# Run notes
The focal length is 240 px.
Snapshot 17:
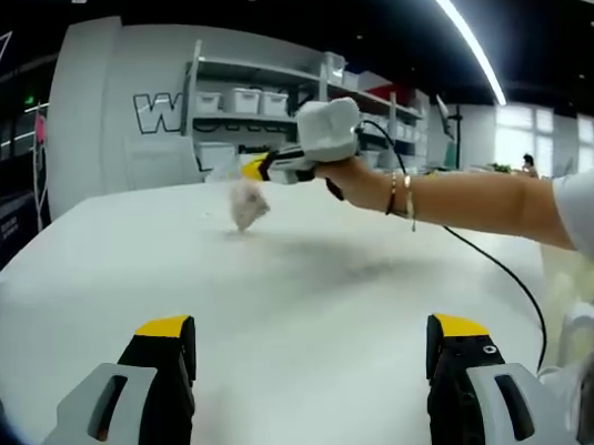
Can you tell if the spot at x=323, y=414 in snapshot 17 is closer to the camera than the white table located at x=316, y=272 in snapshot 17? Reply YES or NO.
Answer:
YES.
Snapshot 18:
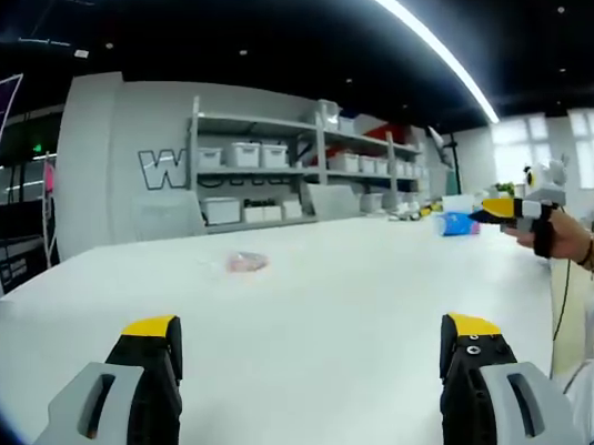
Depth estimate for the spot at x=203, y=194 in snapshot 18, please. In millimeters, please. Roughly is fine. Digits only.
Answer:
2591
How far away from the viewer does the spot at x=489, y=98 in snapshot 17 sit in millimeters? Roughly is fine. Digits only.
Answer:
3628
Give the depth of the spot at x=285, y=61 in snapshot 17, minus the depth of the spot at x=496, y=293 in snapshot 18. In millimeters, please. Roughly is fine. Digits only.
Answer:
2752
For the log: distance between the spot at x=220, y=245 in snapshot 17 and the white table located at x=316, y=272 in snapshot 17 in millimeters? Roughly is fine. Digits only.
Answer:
171
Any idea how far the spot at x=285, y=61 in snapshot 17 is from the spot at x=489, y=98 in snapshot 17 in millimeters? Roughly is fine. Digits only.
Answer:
4880
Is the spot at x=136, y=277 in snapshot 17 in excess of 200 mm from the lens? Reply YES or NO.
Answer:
YES.
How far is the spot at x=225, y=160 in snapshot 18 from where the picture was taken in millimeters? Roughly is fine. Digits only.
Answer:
2599
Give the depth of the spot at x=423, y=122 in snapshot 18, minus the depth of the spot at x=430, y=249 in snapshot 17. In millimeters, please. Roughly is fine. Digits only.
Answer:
4500
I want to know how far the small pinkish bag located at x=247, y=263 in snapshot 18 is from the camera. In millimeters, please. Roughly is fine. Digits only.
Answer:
486
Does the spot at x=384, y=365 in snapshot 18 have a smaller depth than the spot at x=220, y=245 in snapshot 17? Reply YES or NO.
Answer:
YES.
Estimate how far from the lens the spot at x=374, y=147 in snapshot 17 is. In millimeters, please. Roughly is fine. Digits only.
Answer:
4125
